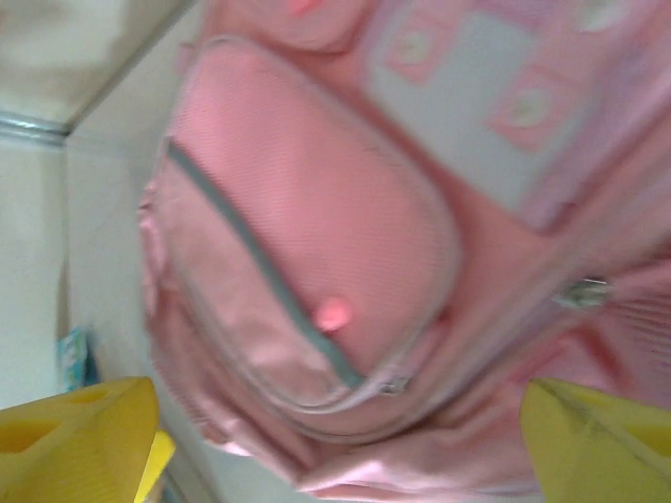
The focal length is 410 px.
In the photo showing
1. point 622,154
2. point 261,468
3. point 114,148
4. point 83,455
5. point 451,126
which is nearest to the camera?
point 83,455

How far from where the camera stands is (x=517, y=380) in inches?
5.98

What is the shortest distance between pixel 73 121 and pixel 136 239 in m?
0.317

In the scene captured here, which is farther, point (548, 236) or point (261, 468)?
point (261, 468)

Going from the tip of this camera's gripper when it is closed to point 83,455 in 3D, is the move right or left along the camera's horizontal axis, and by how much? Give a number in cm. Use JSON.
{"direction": "left", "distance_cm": 4.4}

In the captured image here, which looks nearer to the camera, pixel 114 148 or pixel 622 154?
pixel 622 154

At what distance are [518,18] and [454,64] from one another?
0.082 feet

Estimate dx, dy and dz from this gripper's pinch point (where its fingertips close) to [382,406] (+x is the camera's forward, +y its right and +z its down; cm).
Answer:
(10.0, 2.2, 3.9)

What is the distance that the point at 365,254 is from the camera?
7.22 inches

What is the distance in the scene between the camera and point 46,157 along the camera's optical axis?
68.3cm

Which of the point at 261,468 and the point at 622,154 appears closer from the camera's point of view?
the point at 622,154

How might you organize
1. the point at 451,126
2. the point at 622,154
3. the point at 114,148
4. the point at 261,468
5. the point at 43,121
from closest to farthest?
the point at 622,154 → the point at 451,126 → the point at 261,468 → the point at 114,148 → the point at 43,121

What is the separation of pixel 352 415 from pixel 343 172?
11.9 cm

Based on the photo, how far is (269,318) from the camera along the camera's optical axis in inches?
8.57

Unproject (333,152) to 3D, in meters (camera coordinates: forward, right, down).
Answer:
(0.190, 0.000, -0.046)

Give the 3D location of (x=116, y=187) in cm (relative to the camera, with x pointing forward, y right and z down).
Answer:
(51.8, -27.4, -8.2)

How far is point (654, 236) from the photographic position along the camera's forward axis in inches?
4.54

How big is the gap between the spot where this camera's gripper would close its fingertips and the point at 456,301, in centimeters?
8.5

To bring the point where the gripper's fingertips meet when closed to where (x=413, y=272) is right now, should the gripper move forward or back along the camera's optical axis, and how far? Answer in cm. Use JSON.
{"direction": "forward", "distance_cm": 7.5}

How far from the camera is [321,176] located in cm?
19.5

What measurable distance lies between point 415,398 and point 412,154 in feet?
0.349

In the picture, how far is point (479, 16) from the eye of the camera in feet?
0.487

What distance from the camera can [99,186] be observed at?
560mm

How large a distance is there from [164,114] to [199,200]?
9.17 inches

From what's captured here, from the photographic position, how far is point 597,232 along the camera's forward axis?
0.409 ft

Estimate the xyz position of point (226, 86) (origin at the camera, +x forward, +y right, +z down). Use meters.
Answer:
(0.242, -0.063, -0.097)

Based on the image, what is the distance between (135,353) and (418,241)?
416 mm
